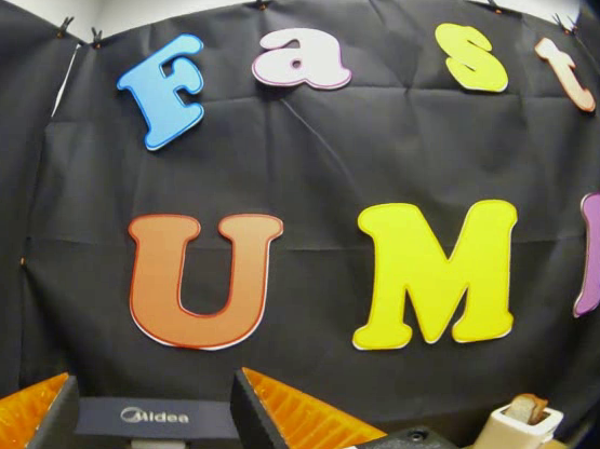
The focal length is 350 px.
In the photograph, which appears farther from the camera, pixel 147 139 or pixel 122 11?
pixel 122 11

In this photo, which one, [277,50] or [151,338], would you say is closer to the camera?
[151,338]

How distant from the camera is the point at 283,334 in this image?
0.56m

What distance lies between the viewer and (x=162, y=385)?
0.52 meters

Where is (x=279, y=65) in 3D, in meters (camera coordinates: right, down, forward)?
(-0.015, -0.398, 0.697)

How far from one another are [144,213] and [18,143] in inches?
15.50

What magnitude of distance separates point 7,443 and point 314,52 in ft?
2.73

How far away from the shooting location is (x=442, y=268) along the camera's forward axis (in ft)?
1.87

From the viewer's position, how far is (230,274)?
59.7 cm

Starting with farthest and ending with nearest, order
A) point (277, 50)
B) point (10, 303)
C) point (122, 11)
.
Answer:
point (122, 11) > point (277, 50) > point (10, 303)

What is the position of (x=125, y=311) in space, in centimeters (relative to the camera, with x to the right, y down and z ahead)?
(-31.5, 19.0, 55.9)

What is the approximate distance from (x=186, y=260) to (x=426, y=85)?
646 millimetres

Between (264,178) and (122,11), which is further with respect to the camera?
(122,11)

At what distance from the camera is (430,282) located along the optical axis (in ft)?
1.86

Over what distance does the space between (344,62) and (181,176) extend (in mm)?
465

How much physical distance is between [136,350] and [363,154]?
0.59 m

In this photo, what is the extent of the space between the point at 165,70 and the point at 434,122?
2.100 ft

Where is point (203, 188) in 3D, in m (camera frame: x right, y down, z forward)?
(-0.188, -0.082, 0.655)

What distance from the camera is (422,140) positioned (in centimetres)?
62.4

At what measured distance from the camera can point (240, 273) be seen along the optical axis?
59.7cm

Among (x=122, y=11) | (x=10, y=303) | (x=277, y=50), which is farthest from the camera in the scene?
(x=122, y=11)

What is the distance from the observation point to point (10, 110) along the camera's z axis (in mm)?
560

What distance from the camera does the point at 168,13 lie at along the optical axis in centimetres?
90.1
